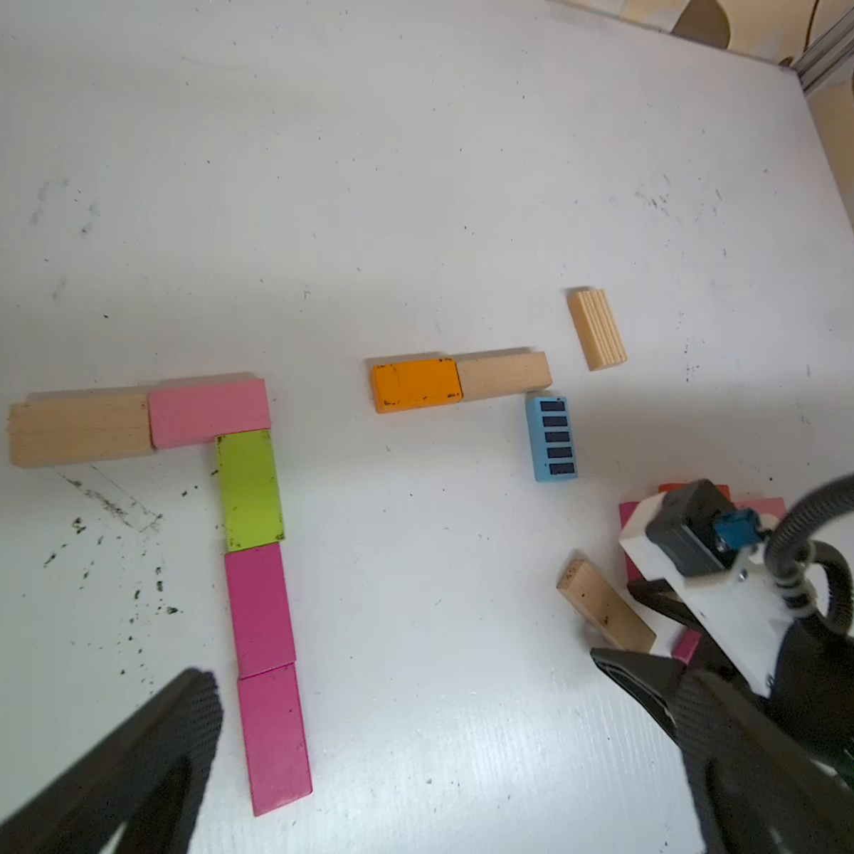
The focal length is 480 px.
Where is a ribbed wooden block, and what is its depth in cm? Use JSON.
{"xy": [597, 329], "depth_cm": 37.7}
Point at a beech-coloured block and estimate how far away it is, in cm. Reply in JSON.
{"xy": [81, 428], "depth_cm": 24.1}
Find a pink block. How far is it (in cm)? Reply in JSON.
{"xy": [209, 414], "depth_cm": 26.3}
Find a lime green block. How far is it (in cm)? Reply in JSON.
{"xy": [248, 489], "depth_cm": 26.2}
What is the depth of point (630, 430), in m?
0.383
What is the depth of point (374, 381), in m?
0.309
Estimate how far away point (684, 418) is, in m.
0.406
